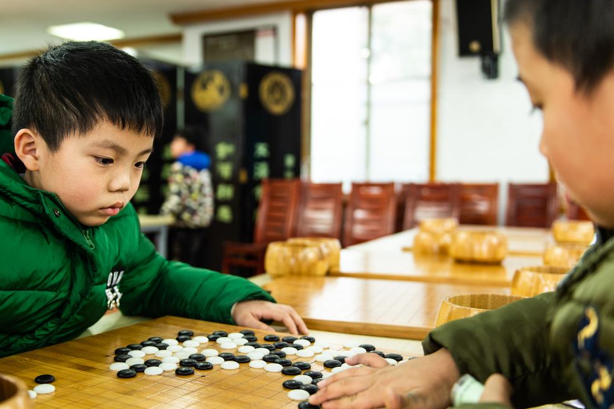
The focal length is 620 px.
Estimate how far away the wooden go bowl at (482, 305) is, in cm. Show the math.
Endpoints: (435, 323), (521, 297)
Real size ≈ 14.0 cm
Size in the image = sqrt((521 - 435)^2 + (323 - 297)^2) = 90 px
Depth = focal length * real size / size in the image = 620 * 14.0 / 90 = 96.4 cm
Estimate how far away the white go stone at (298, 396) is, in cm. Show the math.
Endpoints: (287, 394), (310, 394)
Real size ≈ 2.8 cm
Size in the image = 310 - 287 = 23 px
Depth = focal length * real size / size in the image = 620 * 2.8 / 23 = 75.5 cm
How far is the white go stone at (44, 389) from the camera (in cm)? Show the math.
Endpoints: (32, 390), (55, 387)
Real size ≈ 2.8 cm
Size in the image = sqrt((55 - 32)^2 + (390 - 387)^2) = 23 px
Depth = focal length * real size / size in the image = 620 * 2.8 / 23 = 75.5 cm
